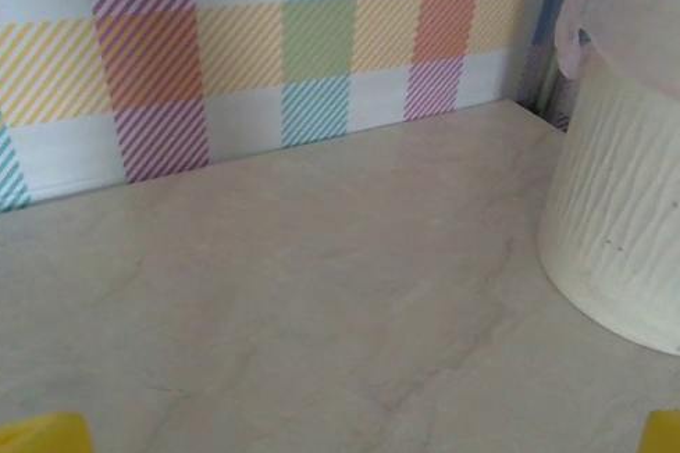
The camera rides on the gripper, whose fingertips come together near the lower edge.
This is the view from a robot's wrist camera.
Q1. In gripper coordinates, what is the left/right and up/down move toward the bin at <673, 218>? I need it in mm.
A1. right: 218 millimeters, down: 83 millimeters

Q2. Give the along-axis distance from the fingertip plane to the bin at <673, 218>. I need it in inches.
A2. approximately 10.8 inches

